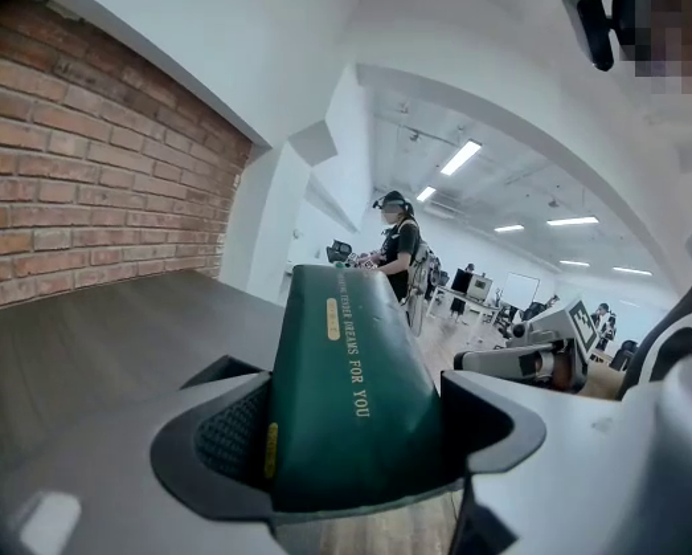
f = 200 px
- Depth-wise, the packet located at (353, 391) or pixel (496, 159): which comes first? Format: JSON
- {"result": "packet located at (353, 391)"}
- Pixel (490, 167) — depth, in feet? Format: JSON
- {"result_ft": 8.7}
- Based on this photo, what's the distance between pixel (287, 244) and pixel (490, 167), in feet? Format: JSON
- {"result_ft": 11.5}
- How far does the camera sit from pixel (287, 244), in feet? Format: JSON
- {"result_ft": 4.3}
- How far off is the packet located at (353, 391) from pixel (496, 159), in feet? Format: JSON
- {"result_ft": 12.3}
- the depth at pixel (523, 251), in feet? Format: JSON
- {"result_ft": 13.2}
